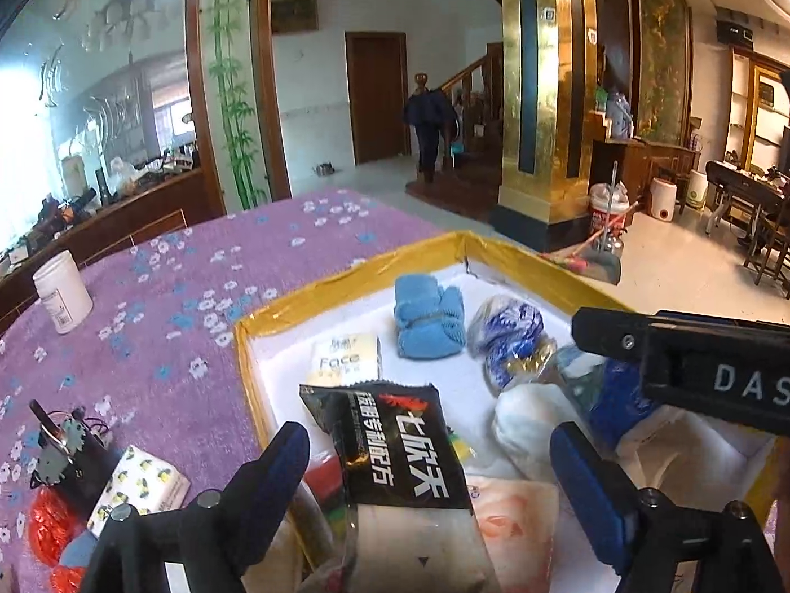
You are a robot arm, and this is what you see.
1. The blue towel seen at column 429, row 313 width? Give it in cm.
Approximately 4.8 cm
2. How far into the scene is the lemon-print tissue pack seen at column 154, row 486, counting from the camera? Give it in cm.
Approximately 13.9 cm
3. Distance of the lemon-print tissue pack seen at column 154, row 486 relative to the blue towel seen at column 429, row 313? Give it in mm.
Approximately 214 mm
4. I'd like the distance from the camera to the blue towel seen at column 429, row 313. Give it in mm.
Approximately 235 mm
